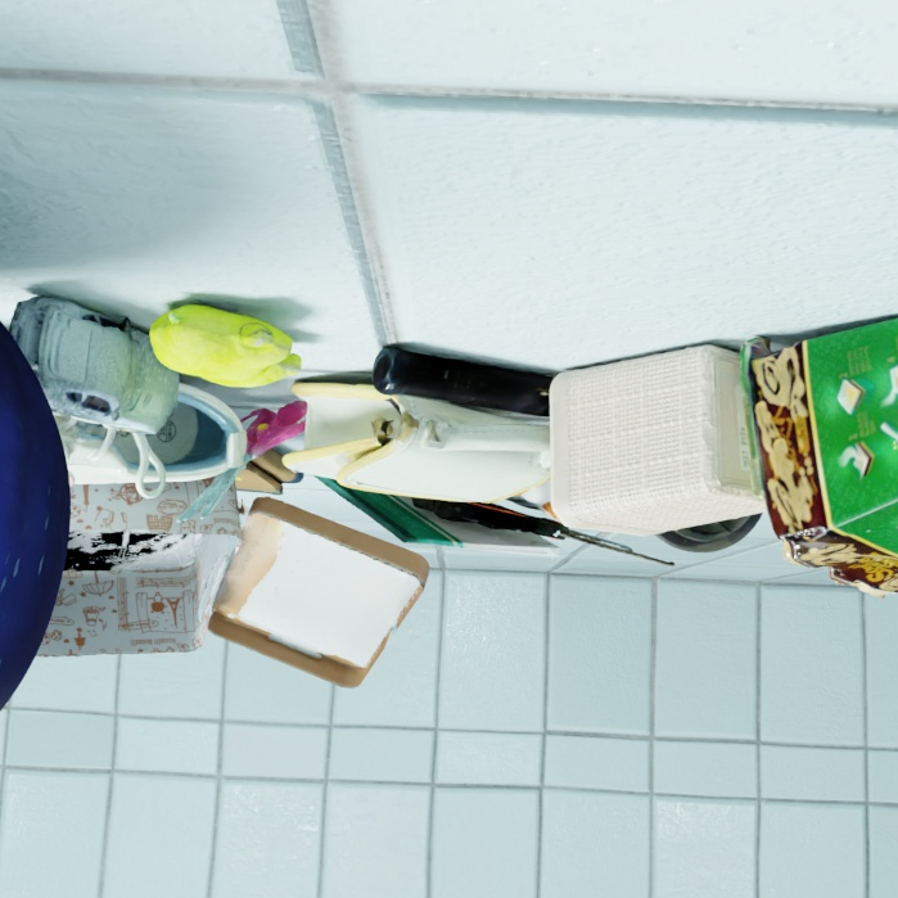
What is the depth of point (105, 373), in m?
0.581
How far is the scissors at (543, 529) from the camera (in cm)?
92.4
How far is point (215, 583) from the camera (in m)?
0.785
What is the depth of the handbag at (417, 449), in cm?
74.0
